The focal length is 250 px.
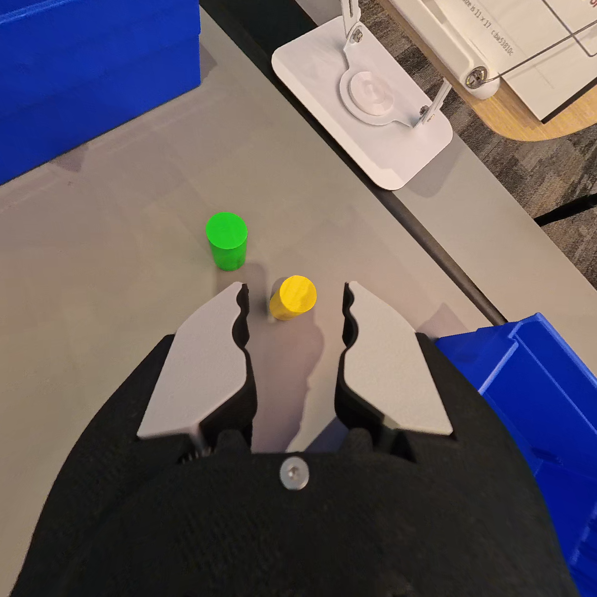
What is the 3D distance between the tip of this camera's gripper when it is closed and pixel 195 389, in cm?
8.5

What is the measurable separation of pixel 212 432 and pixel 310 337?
0.19 metres

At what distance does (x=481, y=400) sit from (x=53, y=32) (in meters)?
0.30

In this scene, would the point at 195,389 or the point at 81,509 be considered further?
the point at 195,389

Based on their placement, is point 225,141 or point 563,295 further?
point 563,295

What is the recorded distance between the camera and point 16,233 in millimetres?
213

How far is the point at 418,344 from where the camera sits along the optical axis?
0.09 meters

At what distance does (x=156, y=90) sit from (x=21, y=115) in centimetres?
11.2

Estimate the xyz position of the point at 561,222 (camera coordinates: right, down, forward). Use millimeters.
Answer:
(1527, -442, 1456)

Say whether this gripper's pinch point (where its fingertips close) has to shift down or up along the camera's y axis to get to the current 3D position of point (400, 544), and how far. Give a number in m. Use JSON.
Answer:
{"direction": "down", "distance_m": 0.047}

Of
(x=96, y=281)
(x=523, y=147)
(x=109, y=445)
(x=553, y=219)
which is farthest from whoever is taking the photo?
(x=523, y=147)

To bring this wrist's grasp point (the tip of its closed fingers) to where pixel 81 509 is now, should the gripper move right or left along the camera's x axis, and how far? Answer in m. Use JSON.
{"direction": "left", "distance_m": 0.040}

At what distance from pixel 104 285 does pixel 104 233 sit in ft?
0.16

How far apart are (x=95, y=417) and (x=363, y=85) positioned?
1.356 ft

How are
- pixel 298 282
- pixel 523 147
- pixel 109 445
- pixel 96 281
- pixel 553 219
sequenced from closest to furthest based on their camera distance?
pixel 109 445
pixel 298 282
pixel 96 281
pixel 553 219
pixel 523 147

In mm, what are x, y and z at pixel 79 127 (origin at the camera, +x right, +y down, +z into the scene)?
(-194, -152, 222)

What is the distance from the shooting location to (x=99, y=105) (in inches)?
8.61

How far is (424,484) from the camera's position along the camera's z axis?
0.05 m

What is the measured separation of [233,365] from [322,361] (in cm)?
18.6

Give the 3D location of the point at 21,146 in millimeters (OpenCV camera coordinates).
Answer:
(-223, -122, 202)

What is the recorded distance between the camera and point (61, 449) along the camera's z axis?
19.4 cm

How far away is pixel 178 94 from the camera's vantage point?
266mm

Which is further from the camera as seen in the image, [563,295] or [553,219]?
[553,219]

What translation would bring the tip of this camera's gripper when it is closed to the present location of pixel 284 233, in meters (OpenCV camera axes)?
(-0.014, -0.063, 0.124)

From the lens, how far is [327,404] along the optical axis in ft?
0.81

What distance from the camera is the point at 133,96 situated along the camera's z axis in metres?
0.23

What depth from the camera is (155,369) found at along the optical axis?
7.8 centimetres
